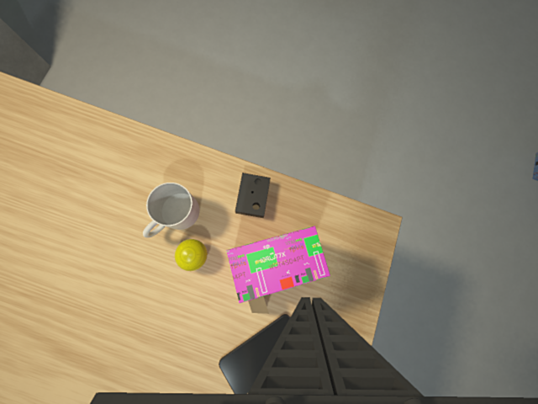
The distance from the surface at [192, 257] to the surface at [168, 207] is 124 mm.
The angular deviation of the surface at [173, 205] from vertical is 90 degrees.
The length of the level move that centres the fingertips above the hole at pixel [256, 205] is 112 mm.
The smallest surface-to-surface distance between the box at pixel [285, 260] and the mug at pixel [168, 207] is 93 mm.
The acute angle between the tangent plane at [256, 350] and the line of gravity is 90 degrees.
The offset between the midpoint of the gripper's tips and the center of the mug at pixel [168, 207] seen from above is 190 mm.
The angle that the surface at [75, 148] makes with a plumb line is 90 degrees.
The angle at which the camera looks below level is 78 degrees.
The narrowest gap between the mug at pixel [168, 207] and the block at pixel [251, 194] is 70 mm.
